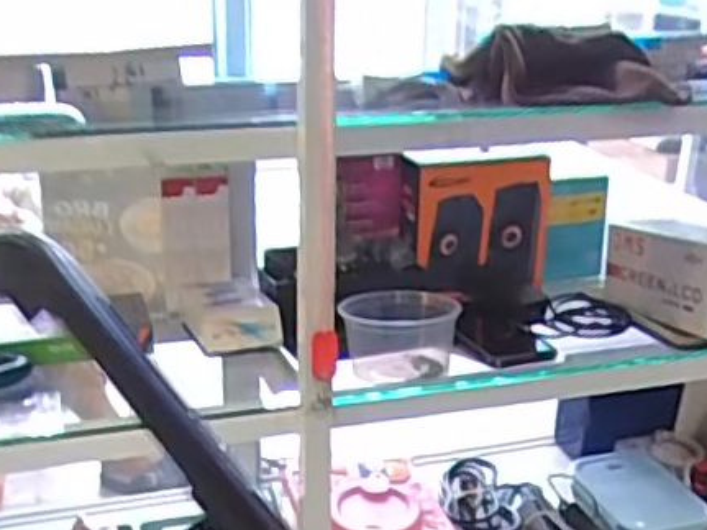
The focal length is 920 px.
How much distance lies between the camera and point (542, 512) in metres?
1.119

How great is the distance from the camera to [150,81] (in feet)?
2.642

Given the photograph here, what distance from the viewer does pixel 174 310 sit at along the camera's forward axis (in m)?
1.036

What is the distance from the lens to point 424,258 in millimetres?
1043

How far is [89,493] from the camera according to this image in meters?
1.136

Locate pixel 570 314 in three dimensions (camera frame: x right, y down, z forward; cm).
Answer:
(23.7, 5.4, 101.6)

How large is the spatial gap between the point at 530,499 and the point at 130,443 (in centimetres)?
56.6

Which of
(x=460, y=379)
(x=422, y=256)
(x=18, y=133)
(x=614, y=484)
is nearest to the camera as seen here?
(x=18, y=133)

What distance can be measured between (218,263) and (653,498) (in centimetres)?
60.4

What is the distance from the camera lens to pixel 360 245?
1.050 metres

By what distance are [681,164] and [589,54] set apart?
5.381ft

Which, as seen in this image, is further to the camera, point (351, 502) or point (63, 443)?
point (351, 502)

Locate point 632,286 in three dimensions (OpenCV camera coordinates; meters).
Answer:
(0.310, 0.024, 1.035)

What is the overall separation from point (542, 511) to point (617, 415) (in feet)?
0.777

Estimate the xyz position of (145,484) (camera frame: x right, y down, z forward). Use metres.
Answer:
(-0.263, 0.278, 1.157)

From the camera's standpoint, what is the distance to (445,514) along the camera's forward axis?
1.097 m

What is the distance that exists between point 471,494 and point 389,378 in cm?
33.9

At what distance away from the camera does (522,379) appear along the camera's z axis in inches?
34.92

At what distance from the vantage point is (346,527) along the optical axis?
104.2 centimetres

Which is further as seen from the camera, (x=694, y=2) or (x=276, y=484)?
(x=694, y=2)

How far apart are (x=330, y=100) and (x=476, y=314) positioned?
0.432 m

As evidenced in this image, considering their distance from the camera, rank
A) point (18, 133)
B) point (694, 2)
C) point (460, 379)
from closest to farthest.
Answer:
point (18, 133) < point (460, 379) < point (694, 2)

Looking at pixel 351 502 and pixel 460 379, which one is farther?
pixel 351 502
